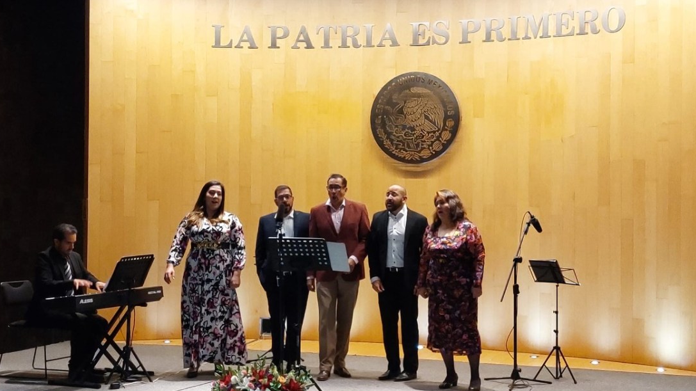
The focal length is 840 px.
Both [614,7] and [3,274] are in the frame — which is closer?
[614,7]

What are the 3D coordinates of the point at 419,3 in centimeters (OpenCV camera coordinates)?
(65, -176, 774)

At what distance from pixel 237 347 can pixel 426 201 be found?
96.0 inches

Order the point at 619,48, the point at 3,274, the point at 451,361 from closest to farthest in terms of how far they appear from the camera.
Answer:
the point at 451,361 → the point at 619,48 → the point at 3,274

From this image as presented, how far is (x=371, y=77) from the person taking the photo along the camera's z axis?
7.84m

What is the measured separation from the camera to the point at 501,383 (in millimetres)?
5990

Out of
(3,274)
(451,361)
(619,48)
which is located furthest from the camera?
(3,274)

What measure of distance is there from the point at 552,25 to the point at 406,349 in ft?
10.4

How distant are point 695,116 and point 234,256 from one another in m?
3.70

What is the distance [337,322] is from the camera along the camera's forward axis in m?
6.27

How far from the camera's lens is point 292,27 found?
26.3 ft

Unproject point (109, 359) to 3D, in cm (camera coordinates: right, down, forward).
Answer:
(-167, 115, 589)

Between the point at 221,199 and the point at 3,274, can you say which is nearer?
the point at 221,199

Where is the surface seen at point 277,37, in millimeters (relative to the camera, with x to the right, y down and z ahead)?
(-669, -1502, 8005)

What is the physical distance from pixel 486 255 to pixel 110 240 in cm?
347

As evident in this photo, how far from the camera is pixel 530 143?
7.34 metres

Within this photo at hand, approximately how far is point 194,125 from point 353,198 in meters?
1.66

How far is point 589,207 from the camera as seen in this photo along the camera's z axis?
7.08 m

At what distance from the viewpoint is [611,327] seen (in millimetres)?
6952

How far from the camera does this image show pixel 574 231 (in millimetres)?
7146

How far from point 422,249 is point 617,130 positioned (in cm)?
217

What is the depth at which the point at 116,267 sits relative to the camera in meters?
5.61
